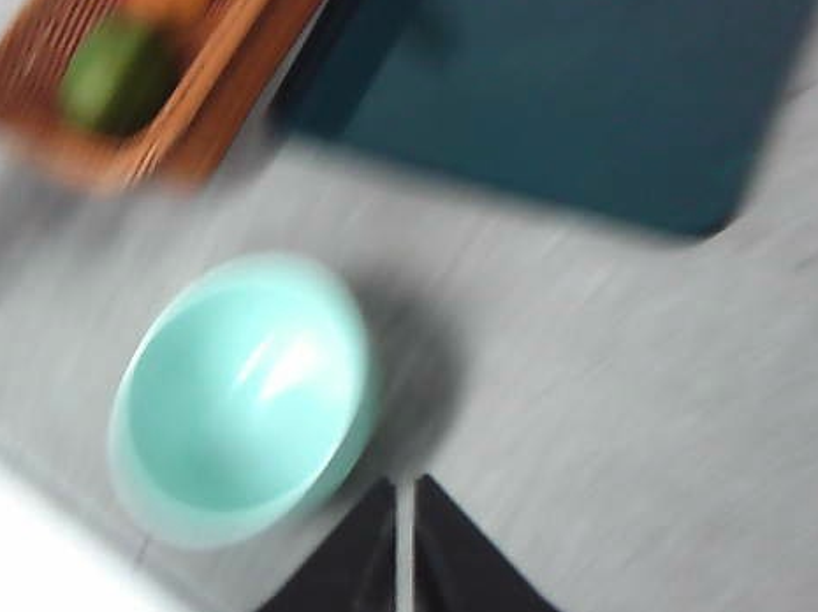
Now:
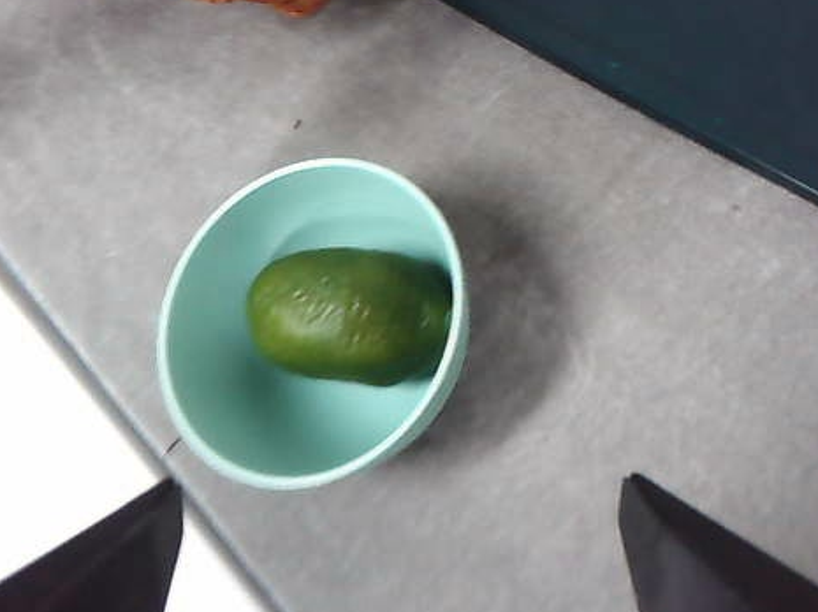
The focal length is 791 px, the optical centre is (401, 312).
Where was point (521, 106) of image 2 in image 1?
[383, 210]
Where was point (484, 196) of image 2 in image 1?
[368, 283]
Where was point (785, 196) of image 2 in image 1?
[590, 229]
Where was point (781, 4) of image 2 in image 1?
[555, 97]
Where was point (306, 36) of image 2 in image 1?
[204, 196]
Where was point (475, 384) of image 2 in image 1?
[390, 432]
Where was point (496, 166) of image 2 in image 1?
[373, 259]
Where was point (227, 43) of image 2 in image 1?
[139, 216]
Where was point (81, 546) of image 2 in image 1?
on the gripper
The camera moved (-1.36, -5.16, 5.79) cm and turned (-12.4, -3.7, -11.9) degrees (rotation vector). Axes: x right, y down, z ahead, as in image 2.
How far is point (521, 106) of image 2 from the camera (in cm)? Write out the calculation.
Match in image 1: (383, 210)
Lens distortion: small
Without the rotation = (383, 210) rotated by (12.4, 3.7, 11.9) degrees = (475, 33)
Disparity in y = 33 - 106 = -73 px
Pixels from centre = 33 - 312 = -279 px
Depth = (focal length × move down - pixels from centre × move ahead) / disparity = (791 × (-5.16) - (-279) × 5.79) / (-73) = (-4081.56 - (-1615.41)) / (-73) = -2466.15 / (-73) = 33.8 cm
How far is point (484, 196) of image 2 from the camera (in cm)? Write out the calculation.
Match in image 1: (368, 283)
Lens distortion: small
Without the rotation = (368, 283) rotated by (12.4, 3.7, 11.9) degrees = (444, 108)
Disparity in y = 108 - 196 = -88 px
Pixels from centre = 108 - 312 = -204 px
Depth = (focal length × move down - pixels from centre × move ahead) / disparity = (791 × (-5.16) - (-204) × 5.79) / (-88) = (-4081.56 - (-1181.16)) / (-88) = -2900.4 / (-88) = 33.0 cm
